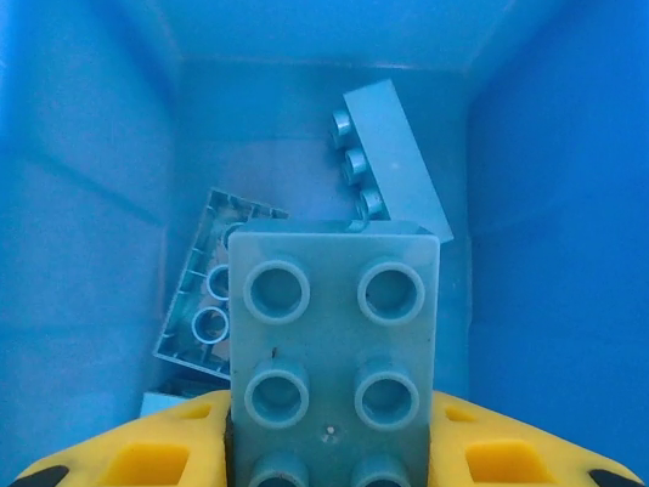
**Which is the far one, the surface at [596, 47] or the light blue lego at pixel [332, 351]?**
The surface at [596, 47] sits farther back.

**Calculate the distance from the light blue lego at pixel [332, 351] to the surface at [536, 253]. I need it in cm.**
It's about 9.7 centimetres.

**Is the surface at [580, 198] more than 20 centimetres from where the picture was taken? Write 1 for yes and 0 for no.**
0

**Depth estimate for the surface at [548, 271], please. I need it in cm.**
Somewhere near 13.7 centimetres.

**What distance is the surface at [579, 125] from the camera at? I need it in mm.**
The depth is 125 millimetres.

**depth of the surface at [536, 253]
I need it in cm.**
14.5 centimetres, roughly.

